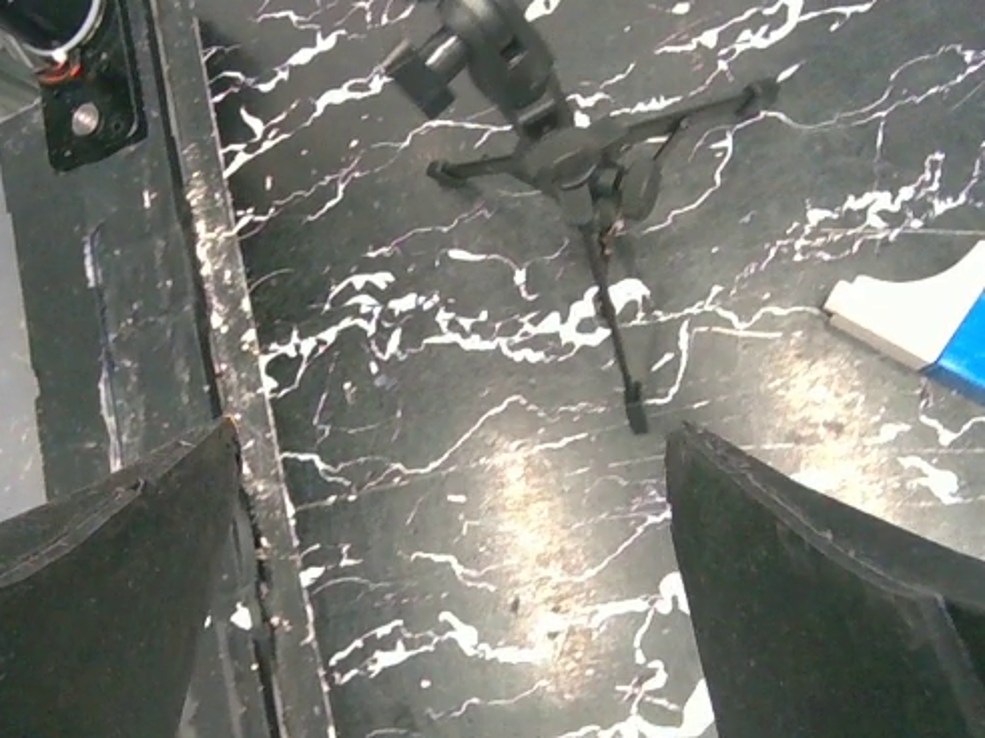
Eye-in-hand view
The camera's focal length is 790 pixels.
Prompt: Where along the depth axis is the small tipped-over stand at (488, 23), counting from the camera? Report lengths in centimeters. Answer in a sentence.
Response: I'd estimate 17.9 cm.

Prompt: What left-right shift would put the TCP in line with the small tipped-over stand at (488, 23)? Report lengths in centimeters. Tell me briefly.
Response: Approximately 0.9 cm right.

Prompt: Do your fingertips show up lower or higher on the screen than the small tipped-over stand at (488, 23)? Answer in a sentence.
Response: The fingertips are lower in the picture.

